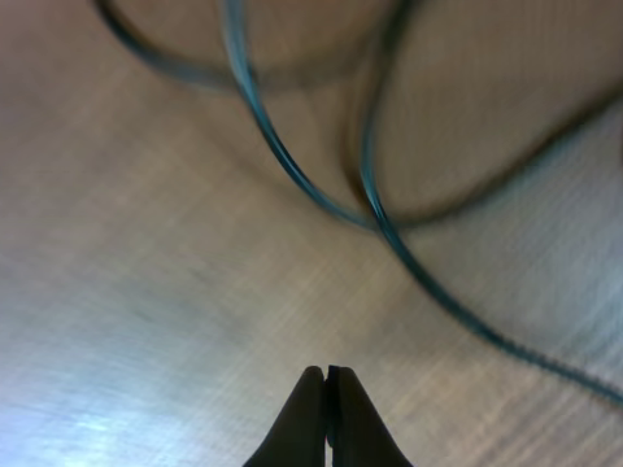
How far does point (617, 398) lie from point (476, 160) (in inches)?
3.56

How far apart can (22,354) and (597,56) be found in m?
0.21

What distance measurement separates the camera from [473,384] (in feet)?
0.44

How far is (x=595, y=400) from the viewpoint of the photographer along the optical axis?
0.13 meters

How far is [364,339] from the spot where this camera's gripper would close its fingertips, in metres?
0.04

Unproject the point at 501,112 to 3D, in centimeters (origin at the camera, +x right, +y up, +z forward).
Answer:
(6.1, 3.9, 13.2)

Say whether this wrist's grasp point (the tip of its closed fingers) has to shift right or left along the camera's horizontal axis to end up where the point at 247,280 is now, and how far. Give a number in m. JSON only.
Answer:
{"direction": "left", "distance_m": 0.025}

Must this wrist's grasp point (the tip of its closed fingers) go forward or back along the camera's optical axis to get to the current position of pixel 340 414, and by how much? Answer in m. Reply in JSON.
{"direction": "back", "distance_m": 0.026}

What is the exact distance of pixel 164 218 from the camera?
5.51 inches

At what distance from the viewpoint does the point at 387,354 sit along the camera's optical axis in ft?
0.45

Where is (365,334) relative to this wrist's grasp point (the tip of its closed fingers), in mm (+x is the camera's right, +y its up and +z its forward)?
(13, 2, 42)

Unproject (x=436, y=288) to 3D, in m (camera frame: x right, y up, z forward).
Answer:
(0.041, -0.018, 0.135)

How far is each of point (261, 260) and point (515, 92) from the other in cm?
9.8

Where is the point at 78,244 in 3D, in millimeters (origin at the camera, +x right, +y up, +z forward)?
(-77, -4, 142)

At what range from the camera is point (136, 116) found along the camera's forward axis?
14.0 centimetres

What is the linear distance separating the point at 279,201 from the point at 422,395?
3.09 inches

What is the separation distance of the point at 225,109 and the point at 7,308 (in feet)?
0.32

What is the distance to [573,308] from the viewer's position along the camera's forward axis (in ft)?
0.43

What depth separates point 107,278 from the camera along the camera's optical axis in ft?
0.47

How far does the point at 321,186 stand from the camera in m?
0.14

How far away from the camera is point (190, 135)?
0.14 meters

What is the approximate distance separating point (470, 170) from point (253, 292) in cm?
8.0
